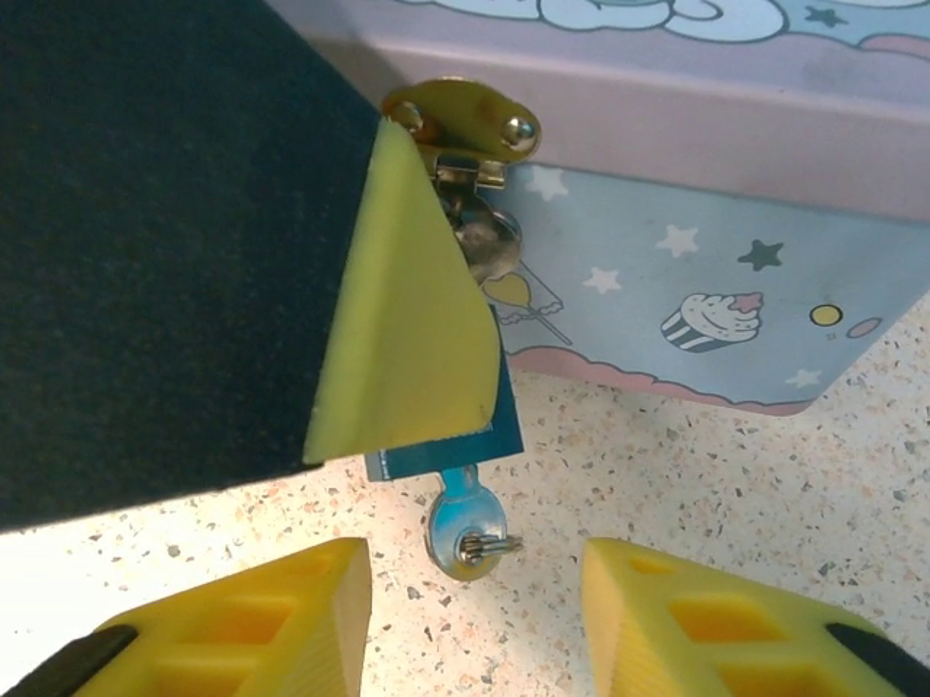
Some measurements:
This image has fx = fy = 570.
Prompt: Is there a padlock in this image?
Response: Yes

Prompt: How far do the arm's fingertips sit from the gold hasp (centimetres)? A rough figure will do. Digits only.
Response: 7

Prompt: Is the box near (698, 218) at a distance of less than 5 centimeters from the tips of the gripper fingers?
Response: No

